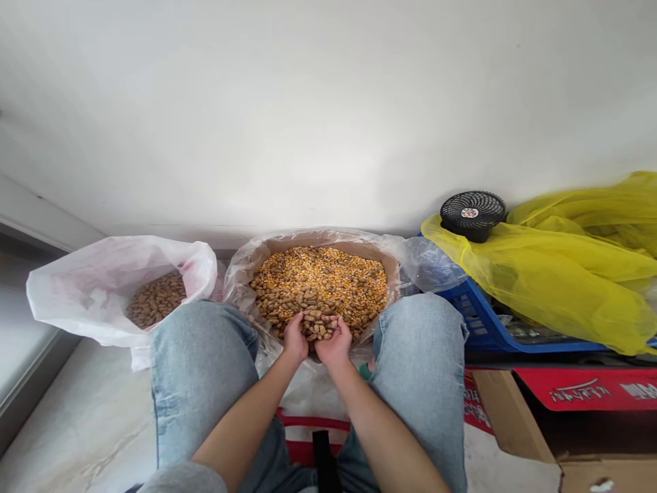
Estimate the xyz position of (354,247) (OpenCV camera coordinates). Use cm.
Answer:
(9.0, 0.5, 75.0)

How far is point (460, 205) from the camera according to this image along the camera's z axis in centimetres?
58.5

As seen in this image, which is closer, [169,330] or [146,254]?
[169,330]

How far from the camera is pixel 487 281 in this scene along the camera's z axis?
1.585 ft

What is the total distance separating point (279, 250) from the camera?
0.760 metres

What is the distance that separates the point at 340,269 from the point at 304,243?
6.76 inches

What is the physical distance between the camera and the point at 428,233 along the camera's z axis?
578mm

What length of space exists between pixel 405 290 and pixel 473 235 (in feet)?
0.883

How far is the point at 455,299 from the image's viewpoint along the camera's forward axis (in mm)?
577

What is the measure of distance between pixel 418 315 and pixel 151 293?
86.8 cm

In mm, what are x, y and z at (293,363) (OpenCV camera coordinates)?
(-64, 284, 394)

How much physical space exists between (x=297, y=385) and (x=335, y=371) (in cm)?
39.9

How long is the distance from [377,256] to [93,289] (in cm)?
85.7

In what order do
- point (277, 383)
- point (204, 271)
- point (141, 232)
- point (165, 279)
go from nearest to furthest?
point (277, 383), point (204, 271), point (141, 232), point (165, 279)

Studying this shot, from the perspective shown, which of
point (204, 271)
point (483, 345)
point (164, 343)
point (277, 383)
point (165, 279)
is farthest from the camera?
point (165, 279)

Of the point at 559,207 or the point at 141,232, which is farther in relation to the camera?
the point at 141,232

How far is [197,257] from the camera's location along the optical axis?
646 mm

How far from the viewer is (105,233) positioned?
692 millimetres

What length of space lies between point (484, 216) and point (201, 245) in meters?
0.790

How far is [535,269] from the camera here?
49.7 centimetres

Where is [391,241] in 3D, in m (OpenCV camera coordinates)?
(0.180, -0.020, 0.618)

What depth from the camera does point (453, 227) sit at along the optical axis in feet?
2.032

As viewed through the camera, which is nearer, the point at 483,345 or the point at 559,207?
the point at 483,345
